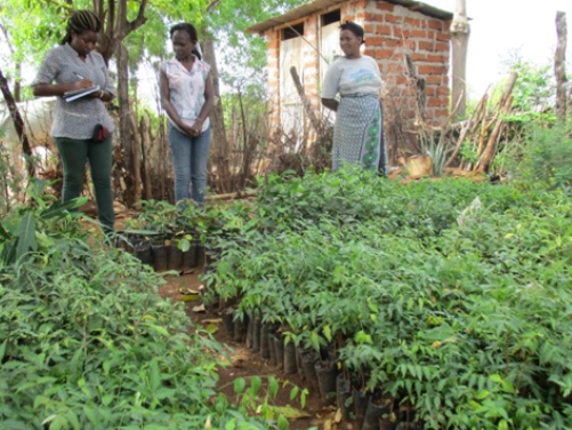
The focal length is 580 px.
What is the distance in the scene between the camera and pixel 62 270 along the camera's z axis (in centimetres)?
272

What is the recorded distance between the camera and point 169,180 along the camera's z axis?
21.7 ft

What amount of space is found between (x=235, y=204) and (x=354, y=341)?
2.33 m

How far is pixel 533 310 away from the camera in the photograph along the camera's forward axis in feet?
6.65

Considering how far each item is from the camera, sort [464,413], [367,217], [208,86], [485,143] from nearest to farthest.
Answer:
[464,413] < [367,217] < [208,86] < [485,143]

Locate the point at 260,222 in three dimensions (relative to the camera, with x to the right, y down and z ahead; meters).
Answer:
(-0.17, 0.05, 3.98)

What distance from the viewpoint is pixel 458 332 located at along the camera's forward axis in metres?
2.18

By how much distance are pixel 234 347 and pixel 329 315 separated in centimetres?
98

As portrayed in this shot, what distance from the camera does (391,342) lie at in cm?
221

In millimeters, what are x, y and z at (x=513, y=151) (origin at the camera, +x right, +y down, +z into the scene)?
(2387, -665, 6061)

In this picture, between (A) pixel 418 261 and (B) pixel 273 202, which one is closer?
(A) pixel 418 261

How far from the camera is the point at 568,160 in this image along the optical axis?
496 centimetres

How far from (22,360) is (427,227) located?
2.54 m

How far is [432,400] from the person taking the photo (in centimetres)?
196

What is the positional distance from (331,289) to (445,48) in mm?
7689

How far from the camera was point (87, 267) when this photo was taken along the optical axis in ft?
9.53

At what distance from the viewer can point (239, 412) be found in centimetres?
191

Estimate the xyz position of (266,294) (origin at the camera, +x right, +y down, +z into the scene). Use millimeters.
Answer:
(-91, 375, 2737)

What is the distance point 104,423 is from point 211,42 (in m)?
16.1

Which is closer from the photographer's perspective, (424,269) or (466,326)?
(466,326)

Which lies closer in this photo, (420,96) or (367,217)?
(367,217)

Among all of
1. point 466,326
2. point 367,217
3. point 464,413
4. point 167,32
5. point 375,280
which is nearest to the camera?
point 464,413

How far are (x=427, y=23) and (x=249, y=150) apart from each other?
4071 mm
